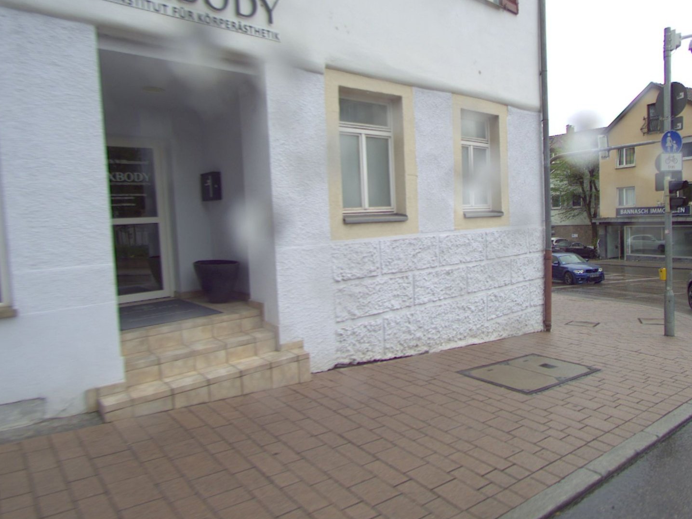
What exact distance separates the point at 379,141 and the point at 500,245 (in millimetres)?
2578

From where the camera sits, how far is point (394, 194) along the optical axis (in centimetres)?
616

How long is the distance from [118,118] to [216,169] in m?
1.21

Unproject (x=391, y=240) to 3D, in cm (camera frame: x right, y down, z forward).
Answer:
(57, -23, 587)

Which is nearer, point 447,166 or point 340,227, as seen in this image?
point 340,227

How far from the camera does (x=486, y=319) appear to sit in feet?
23.4

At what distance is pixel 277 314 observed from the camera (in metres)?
5.04

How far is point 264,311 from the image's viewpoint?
206 inches

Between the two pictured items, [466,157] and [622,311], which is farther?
[622,311]

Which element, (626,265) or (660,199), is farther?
(660,199)

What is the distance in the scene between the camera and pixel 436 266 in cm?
641

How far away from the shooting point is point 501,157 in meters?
7.21

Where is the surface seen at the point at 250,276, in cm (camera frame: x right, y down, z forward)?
(-106, 19, 549)

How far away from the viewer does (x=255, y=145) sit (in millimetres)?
5093

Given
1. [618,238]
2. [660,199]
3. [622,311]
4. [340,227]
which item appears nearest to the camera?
[340,227]

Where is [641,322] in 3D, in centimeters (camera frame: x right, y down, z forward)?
(622, 127, 964)

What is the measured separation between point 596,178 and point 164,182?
145 feet

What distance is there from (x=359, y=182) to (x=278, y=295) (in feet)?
5.74

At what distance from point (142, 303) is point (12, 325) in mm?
2399

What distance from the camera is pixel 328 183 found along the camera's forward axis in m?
5.32

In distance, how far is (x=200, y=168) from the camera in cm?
648

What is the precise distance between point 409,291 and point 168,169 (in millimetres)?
3480

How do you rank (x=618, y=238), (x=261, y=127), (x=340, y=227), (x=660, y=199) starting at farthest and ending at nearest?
(x=618, y=238) → (x=660, y=199) → (x=340, y=227) → (x=261, y=127)
